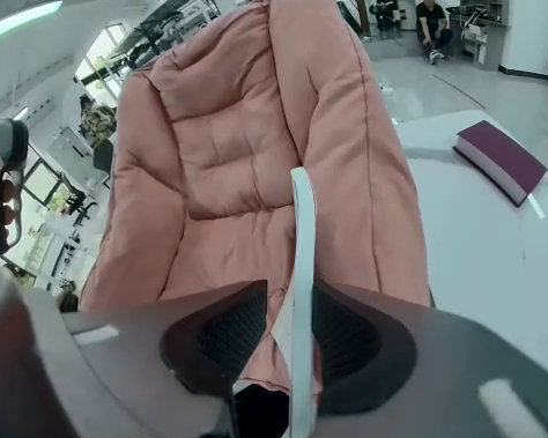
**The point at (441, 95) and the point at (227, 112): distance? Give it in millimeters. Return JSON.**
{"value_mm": 1922}

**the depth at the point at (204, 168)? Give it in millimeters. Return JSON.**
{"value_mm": 444}

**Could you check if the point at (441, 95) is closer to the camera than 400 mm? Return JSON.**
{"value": false}

